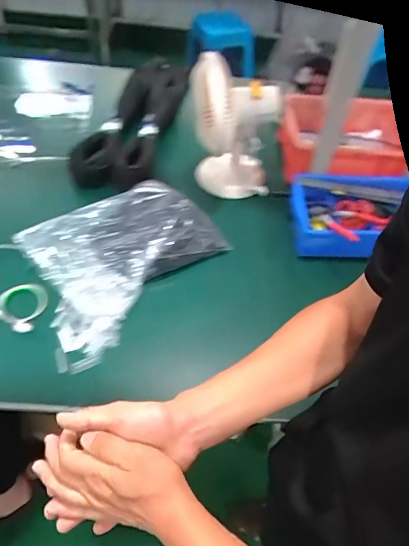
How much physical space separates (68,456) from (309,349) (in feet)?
0.920

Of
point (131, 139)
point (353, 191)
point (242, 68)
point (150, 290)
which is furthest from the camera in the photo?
point (242, 68)

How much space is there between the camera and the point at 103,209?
2.919ft

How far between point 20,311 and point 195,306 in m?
0.366

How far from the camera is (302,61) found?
1102 mm

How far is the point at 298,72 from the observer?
1115 mm

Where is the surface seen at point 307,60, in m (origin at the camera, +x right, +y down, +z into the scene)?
(0.278, -0.576, 1.108)

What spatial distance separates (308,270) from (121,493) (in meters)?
0.688

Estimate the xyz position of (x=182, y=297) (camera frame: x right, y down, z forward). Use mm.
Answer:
(-49, 55, 899)

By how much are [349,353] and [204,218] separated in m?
0.499

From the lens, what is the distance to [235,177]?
41.76 inches

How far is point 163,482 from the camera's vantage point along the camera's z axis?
1.235 ft

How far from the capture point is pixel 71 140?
3.991ft

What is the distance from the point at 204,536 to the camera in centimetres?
35.0

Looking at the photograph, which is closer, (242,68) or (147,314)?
(147,314)

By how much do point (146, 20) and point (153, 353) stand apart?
228.7 cm

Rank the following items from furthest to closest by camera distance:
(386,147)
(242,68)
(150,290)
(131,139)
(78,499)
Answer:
(242,68) → (386,147) → (131,139) → (150,290) → (78,499)

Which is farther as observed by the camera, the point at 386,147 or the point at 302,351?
the point at 386,147

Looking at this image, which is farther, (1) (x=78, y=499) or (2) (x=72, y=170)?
(2) (x=72, y=170)

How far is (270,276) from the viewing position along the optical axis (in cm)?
95.0

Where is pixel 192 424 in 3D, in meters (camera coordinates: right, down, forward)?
(-0.012, 0.154, 0.415)

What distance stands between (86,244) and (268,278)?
1.353 feet

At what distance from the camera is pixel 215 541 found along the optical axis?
349mm
